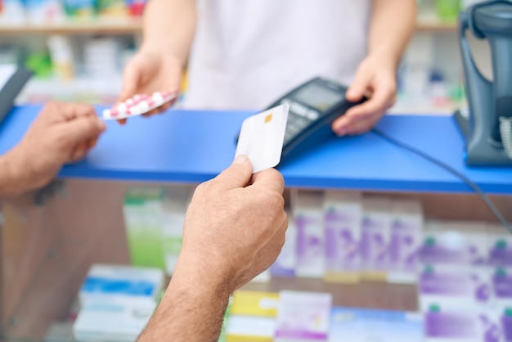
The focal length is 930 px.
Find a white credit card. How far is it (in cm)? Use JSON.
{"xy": [263, 137], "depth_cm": 108.9}
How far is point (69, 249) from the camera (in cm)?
136.4
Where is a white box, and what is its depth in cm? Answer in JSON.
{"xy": [121, 285], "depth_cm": 127.5}
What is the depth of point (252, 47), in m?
1.581
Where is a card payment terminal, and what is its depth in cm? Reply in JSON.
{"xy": [312, 109], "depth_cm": 118.8}
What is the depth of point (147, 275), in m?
1.286
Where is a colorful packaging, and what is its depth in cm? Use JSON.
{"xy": [343, 236], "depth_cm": 122.2}
